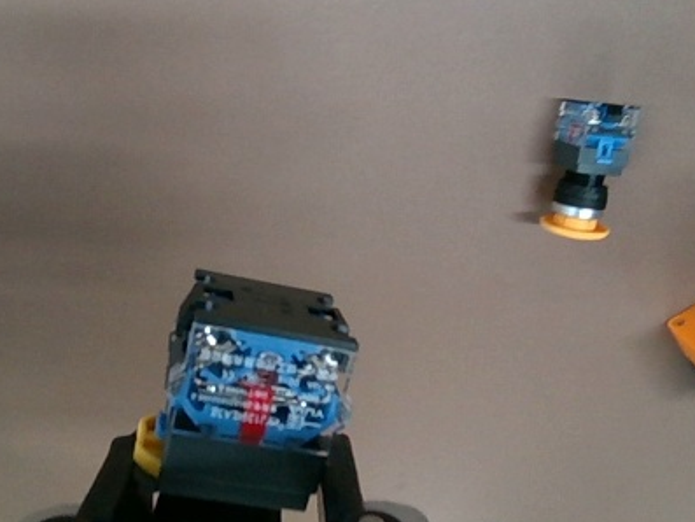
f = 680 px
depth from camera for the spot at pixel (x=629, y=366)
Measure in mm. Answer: I'd say 491 millimeters.
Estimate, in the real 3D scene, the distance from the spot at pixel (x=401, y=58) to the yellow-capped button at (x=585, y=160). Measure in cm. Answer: roughly 11.5 centimeters
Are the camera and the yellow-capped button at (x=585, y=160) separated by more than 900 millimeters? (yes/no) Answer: No
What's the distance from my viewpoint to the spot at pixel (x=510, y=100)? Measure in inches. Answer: The camera is 15.7 inches from the spot at pixel (x=510, y=100).
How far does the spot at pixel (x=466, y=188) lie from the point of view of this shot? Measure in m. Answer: Looks like 0.418 meters.
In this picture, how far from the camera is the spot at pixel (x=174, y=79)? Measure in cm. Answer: It's roughly 36.8 centimeters from the lens.
